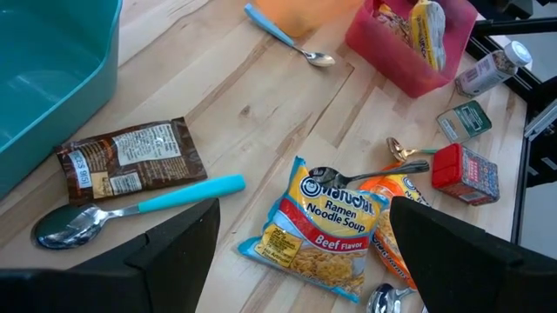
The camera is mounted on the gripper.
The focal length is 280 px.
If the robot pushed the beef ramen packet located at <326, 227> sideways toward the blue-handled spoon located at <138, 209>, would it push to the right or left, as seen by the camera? Left.
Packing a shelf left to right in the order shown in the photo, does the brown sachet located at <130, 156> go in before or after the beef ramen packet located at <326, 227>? Before.
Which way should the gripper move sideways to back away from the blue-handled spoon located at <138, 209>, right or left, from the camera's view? Right.
